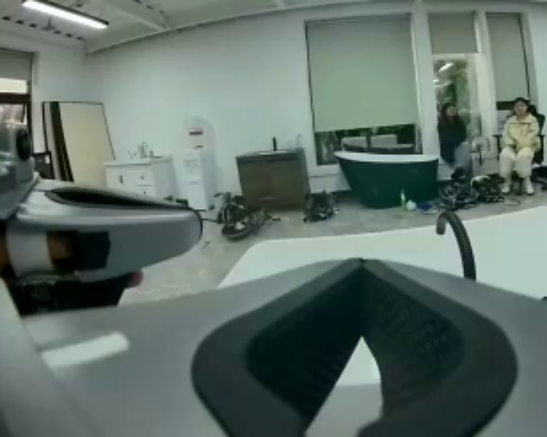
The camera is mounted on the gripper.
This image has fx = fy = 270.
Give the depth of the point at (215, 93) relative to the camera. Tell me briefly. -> The depth of the point at (215, 93) is 3.68 m.
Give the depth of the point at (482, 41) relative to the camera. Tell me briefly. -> The depth of the point at (482, 41) is 2.27 m.
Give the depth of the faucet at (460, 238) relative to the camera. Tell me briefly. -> The depth of the faucet at (460, 238) is 0.41 m.
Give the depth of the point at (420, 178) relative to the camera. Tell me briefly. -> The depth of the point at (420, 178) is 2.62 m.
